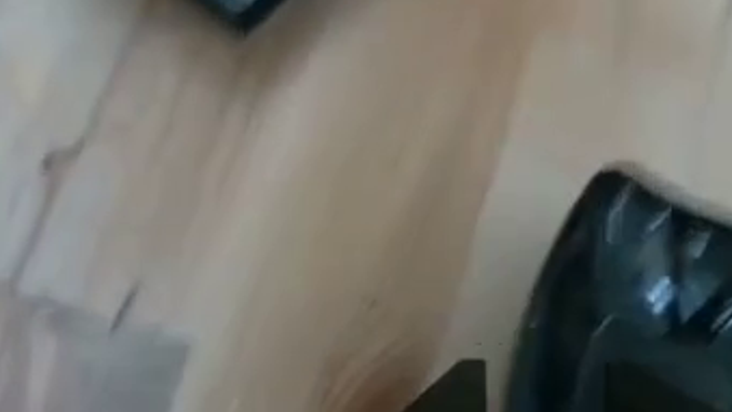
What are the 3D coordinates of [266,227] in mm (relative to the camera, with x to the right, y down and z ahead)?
(-19, 4, 141)

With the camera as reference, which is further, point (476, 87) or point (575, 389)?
point (476, 87)

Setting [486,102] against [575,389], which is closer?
[575,389]

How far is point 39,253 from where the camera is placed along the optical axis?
0.447 ft

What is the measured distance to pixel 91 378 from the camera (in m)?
0.13

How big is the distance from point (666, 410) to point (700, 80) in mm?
108

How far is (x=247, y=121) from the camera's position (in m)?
0.15

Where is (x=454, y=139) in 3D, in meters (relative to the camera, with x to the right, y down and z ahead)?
(0.019, -0.014, 0.150)

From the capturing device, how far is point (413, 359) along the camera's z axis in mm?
137

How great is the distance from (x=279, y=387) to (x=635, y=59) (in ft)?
0.35

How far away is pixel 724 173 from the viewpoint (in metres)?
0.15

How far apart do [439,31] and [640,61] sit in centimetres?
4.8

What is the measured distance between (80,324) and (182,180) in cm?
3.2

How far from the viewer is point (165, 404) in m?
0.13

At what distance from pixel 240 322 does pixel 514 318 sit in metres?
0.05

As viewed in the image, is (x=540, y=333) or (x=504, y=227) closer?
(x=540, y=333)

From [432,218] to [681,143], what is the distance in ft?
0.20

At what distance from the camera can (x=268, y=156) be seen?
0.14m

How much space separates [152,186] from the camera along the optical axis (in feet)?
0.46

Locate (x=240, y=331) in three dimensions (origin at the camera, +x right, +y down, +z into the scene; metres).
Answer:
(-0.023, 0.024, 0.136)

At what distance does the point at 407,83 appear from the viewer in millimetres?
152
